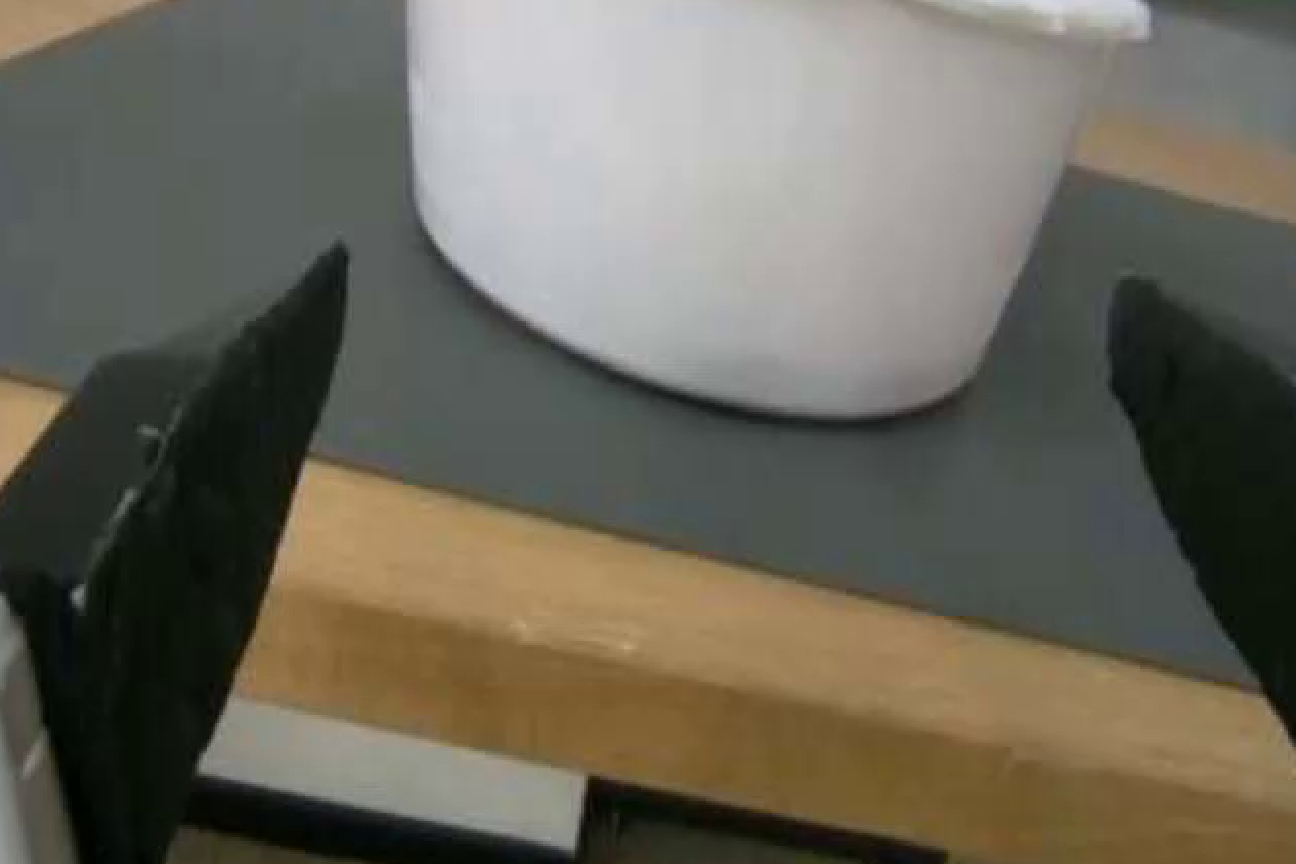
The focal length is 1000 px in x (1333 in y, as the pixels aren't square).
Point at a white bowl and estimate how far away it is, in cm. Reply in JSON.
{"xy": [748, 113], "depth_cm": 22.5}
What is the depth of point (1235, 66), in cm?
305.7
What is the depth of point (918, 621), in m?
0.226
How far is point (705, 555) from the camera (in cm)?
22.8
